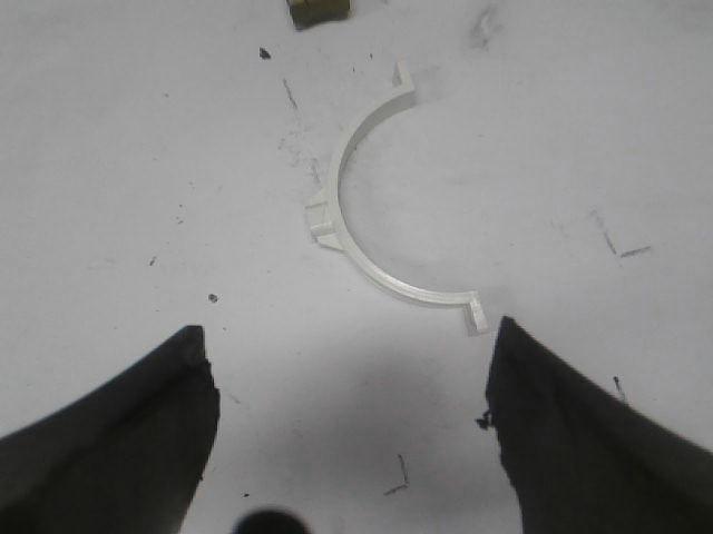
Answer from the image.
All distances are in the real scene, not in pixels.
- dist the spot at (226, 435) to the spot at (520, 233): 7.1 in
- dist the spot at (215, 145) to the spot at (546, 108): 7.3 in
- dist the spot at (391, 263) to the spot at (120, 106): 6.9 in
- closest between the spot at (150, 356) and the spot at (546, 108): the spot at (150, 356)
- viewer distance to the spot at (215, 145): 11.9 in
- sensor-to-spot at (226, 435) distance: 10.5 in
